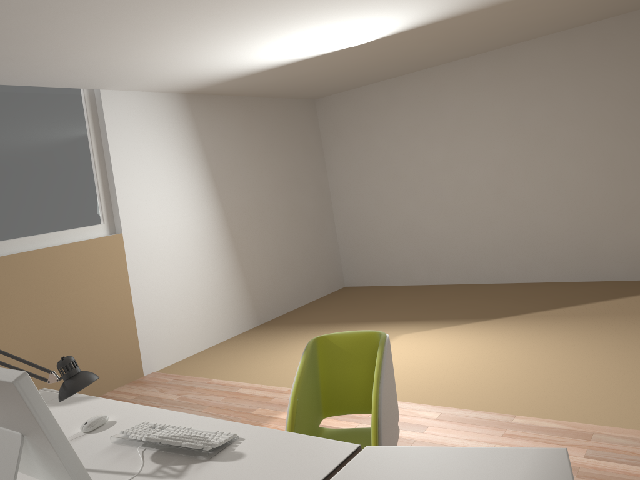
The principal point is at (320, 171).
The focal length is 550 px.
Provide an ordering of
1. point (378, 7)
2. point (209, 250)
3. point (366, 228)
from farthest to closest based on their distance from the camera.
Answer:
point (366, 228) → point (209, 250) → point (378, 7)

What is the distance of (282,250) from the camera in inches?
263

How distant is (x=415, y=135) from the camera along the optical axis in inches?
268

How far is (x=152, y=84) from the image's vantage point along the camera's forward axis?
5.15 meters

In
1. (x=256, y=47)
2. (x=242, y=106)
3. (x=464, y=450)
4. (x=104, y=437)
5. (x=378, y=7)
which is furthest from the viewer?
(x=242, y=106)

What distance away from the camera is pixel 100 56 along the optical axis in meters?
4.00

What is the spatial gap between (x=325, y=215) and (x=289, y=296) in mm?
1295

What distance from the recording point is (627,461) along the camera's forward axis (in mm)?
2485

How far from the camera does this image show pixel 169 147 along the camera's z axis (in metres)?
5.54

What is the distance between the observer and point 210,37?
3968mm

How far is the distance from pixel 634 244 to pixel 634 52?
1890 mm

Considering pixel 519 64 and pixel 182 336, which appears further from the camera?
pixel 519 64

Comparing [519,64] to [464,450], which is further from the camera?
[519,64]

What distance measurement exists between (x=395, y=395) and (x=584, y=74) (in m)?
4.62

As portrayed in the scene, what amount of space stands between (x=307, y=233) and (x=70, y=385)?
533cm

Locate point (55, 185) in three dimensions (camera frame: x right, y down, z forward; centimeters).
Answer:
(-224, 12, 467)

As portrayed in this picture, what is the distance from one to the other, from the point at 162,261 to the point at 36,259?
3.95 ft

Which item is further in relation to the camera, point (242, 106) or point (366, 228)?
point (366, 228)

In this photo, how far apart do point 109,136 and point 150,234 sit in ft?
3.23

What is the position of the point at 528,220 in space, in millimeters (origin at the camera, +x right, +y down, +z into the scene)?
(2308, 542, 6090)

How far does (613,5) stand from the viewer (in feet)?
16.4

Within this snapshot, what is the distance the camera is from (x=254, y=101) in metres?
6.66

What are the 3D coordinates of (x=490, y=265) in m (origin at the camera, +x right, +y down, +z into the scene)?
(1.98, 1.08, 6.38)
